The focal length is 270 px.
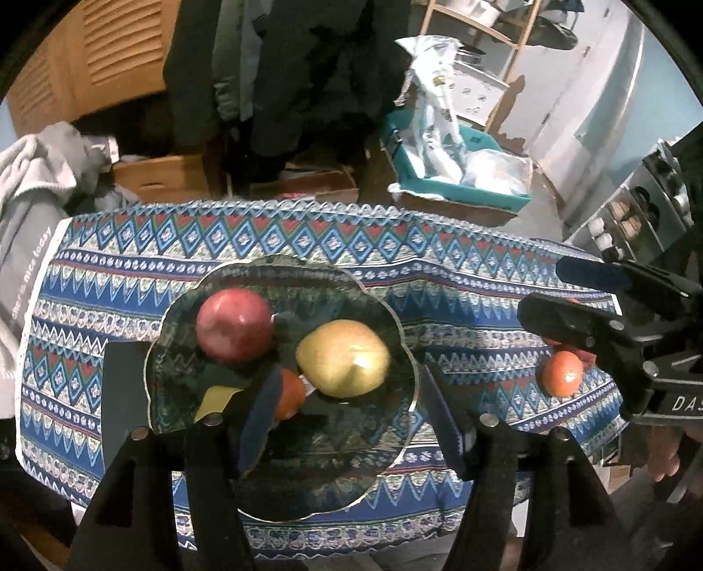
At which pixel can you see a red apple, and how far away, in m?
(235, 325), 0.210 m

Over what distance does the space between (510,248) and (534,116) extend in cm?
169.8

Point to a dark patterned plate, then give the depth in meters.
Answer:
[329,454], 0.227 meters

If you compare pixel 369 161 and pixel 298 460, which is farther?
pixel 369 161

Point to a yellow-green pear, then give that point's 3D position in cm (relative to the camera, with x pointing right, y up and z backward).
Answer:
(346, 357), at (-0.3, -4.9, -21.1)

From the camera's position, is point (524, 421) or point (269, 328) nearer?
point (269, 328)

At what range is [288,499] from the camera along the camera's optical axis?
193 millimetres

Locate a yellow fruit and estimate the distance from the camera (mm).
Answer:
(215,399), 190 mm

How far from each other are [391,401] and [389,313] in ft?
0.267

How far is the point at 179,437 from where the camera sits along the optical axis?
0.066 metres

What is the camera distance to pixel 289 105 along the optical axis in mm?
370

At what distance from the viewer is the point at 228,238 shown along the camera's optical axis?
296 mm

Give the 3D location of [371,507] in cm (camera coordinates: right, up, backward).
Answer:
(2.1, -20.0, -19.6)

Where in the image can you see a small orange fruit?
(289, 392)

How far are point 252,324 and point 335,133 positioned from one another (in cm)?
49.8

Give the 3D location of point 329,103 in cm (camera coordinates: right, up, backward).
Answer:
(-4.3, 40.5, -46.2)

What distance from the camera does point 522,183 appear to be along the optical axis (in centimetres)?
50.1

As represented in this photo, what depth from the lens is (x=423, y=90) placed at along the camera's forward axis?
1.240 ft

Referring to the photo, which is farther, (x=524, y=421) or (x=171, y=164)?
(x=171, y=164)

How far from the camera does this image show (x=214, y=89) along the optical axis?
0.339 m

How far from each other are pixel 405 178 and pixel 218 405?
47.9cm

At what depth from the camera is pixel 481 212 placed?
549 mm
